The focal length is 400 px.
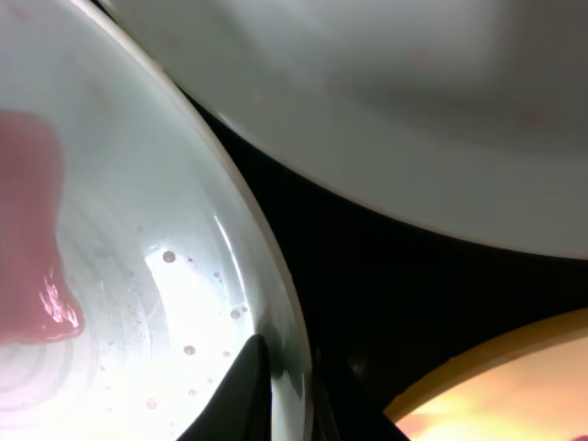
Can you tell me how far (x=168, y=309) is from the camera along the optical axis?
9.3 cm

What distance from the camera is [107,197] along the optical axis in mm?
83

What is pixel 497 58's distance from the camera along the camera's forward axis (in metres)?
0.067

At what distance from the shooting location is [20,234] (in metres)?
0.088

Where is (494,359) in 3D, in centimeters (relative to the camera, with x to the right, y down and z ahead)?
(4.1, 2.8, 8.2)

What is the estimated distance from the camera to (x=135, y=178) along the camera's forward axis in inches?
3.19

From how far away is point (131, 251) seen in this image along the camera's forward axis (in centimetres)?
8.8

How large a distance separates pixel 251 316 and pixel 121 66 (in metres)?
0.058

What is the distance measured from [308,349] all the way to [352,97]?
5.2 cm

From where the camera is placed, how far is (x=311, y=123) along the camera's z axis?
6.9cm

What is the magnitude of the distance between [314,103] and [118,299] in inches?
2.54

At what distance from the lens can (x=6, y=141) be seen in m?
0.080

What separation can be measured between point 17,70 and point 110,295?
0.169 ft

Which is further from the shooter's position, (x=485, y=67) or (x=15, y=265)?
(x=15, y=265)

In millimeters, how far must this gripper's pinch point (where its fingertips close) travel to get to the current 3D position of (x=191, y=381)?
23

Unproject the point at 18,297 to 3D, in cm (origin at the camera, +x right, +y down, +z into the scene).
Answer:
(-6.7, 1.9, 9.4)

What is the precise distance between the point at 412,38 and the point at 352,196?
1.11 inches

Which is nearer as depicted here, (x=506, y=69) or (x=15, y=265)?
(x=506, y=69)

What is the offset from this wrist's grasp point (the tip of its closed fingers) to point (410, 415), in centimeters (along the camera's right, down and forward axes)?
(2.9, 0.7, -0.9)

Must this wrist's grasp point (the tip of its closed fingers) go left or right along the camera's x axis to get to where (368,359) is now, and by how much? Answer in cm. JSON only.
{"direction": "right", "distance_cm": 2.1}

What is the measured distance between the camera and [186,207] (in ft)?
0.271

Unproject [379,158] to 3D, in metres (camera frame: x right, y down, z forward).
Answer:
(0.015, -0.011, 0.070)

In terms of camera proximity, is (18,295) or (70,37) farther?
(18,295)
